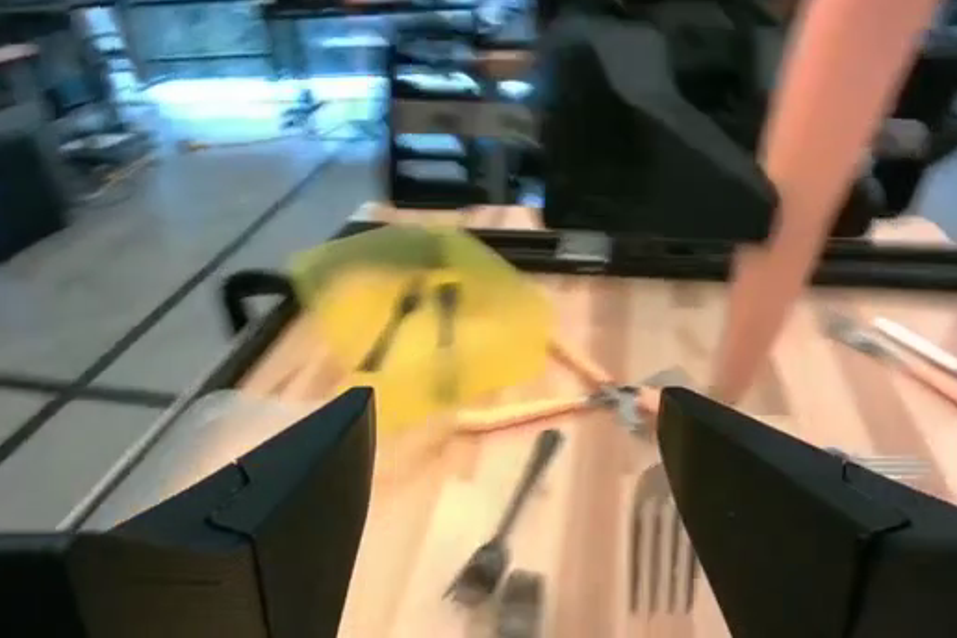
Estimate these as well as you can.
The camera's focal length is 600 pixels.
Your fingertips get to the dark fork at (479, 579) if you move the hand 0.0 cm to the left, 23.7 cm down and 20.4 cm forward.
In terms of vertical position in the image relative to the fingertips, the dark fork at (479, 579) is further down.
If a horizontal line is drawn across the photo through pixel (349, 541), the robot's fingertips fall above it.
